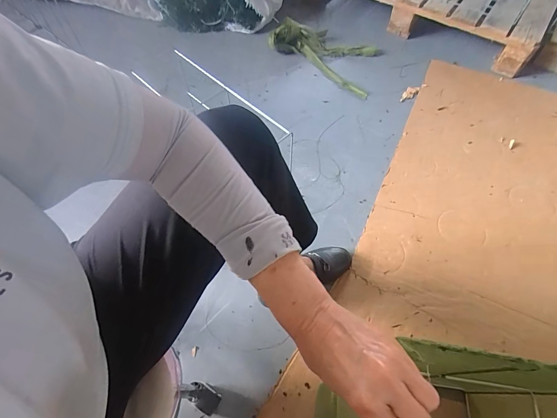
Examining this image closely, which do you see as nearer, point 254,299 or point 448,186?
point 254,299

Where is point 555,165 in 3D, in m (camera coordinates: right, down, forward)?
(0.833, -0.129, 0.934)

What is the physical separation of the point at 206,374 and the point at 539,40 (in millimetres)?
1425

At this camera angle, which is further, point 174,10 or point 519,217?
point 174,10

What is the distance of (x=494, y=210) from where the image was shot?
85.5 cm

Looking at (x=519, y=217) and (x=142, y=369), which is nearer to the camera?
(x=142, y=369)

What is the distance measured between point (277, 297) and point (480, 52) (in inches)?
52.46

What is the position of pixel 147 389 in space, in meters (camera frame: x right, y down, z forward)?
(-0.196, 0.270, 0.475)

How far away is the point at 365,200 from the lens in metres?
0.883

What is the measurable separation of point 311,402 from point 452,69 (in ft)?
3.979

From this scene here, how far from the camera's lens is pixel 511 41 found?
1091 millimetres

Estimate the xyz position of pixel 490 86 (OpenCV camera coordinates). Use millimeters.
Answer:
(773, -446, 1137)

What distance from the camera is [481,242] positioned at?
809mm

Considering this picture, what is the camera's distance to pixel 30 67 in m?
0.194

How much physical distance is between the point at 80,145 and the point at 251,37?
47.50 inches

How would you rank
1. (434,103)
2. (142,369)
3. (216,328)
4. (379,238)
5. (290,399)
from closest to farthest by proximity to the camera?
1. (142,369)
2. (290,399)
3. (216,328)
4. (379,238)
5. (434,103)

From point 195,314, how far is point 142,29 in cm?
126.1

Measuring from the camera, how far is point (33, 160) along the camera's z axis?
0.212 metres

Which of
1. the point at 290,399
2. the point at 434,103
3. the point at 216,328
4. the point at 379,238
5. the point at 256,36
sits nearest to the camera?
the point at 290,399

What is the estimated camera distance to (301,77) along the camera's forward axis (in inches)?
45.30

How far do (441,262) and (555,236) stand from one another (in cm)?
33.3

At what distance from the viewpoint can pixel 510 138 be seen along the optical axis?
98.6cm

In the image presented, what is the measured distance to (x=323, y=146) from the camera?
3.226 feet
